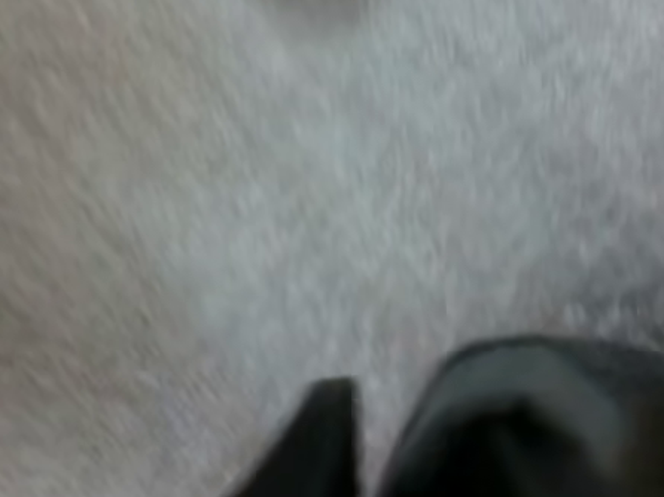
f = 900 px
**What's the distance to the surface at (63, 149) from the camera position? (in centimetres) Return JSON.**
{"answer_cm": 27.1}

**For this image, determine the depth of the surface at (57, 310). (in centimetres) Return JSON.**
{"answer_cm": 25.9}

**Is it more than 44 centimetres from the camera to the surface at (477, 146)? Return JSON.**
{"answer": false}

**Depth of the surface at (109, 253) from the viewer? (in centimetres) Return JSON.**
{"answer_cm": 25.8}

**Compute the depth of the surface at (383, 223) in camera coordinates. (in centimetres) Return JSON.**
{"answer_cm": 23.6}

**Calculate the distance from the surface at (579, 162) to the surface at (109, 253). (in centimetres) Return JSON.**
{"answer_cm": 13.1}

